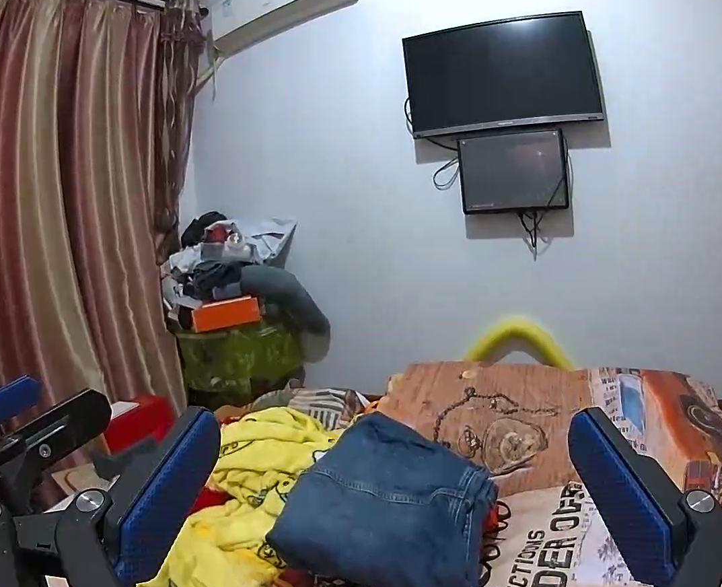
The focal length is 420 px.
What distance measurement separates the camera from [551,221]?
1.379 meters

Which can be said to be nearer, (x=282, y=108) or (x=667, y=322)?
(x=667, y=322)

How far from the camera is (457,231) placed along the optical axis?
1560 millimetres

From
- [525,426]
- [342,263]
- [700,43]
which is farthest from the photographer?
[342,263]

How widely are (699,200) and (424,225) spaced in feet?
3.575

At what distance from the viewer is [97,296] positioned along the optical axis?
61.95 inches

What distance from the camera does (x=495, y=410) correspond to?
74.4cm

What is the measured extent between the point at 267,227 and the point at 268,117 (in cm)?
55.7

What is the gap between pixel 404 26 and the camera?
58.22 inches

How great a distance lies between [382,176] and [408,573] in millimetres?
1526

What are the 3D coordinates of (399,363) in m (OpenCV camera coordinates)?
(0.165, 0.303, 1.783)

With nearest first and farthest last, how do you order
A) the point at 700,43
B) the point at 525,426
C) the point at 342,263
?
the point at 525,426 < the point at 700,43 < the point at 342,263

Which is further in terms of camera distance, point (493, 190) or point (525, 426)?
point (493, 190)

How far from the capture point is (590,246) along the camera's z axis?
4.343 ft

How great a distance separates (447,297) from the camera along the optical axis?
5.343 feet

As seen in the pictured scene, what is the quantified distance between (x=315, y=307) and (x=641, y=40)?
1.756m

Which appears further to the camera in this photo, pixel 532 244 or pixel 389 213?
pixel 389 213

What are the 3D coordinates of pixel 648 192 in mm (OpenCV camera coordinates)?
(1009, -366, 1178)

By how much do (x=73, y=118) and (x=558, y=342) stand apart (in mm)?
2271

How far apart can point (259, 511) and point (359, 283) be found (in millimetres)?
1318

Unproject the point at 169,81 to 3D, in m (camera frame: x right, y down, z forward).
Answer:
(-1.043, -1.129, 1.847)

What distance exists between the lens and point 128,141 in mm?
1690

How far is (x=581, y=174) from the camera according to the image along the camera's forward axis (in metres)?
1.289
